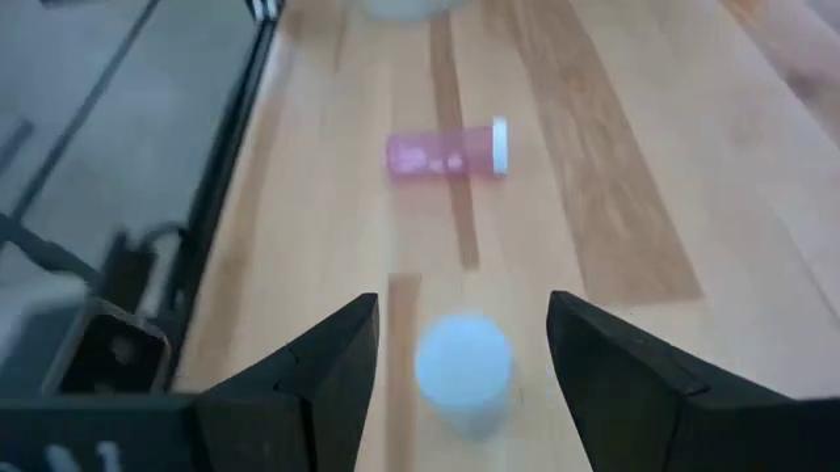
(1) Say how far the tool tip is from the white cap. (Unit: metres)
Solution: 0.016 m
